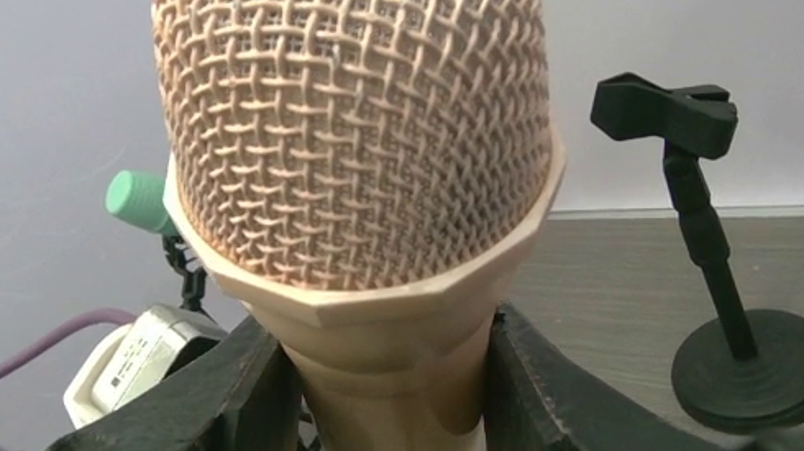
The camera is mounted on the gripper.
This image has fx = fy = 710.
(1) Check whether the peach-pink microphone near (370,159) sits less than 30 millimeters away from the jaw tips. True or false?
Solution: False.
